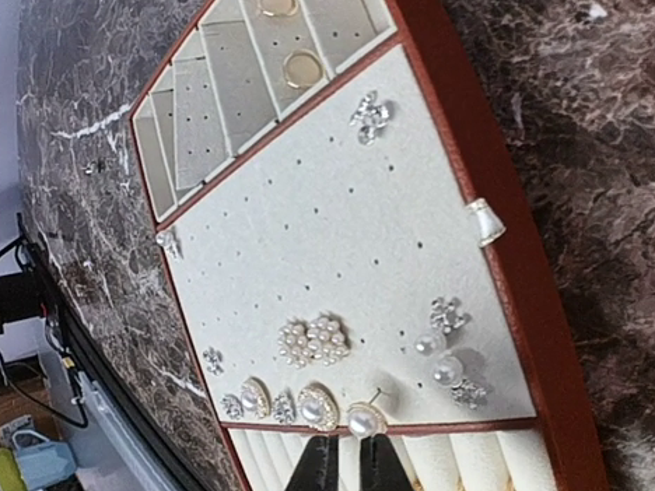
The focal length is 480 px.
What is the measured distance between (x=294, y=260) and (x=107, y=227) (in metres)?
0.242

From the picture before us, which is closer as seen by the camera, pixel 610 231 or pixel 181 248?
pixel 610 231

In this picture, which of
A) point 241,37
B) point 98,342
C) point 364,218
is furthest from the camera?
point 98,342

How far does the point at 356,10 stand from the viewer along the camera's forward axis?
0.411 ft

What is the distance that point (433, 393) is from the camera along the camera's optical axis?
11.1 cm

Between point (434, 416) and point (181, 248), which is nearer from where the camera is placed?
point (434, 416)

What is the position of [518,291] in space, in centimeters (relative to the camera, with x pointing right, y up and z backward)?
(4.0, -1.0, -9.4)

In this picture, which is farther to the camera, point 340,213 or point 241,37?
point 241,37

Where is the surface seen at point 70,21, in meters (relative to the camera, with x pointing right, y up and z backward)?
(-0.227, 0.190, -0.346)

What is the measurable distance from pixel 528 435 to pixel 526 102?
0.253 ft

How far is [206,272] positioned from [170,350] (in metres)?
0.127

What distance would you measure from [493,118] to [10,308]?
60.8cm

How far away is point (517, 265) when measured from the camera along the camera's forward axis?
96 mm

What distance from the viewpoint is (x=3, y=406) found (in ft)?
2.399

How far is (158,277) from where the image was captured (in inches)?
10.70

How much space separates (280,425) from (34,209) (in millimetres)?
552

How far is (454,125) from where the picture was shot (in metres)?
0.096

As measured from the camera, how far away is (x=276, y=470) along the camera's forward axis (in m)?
0.177

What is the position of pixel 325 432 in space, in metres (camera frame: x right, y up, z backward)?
(-0.001, -0.060, -0.146)

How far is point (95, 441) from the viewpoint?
53.5 cm

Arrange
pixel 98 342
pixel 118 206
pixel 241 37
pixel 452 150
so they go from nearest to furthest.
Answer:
pixel 452 150 < pixel 241 37 < pixel 118 206 < pixel 98 342

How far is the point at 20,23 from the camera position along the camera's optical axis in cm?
54.6

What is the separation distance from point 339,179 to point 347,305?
3.3 centimetres
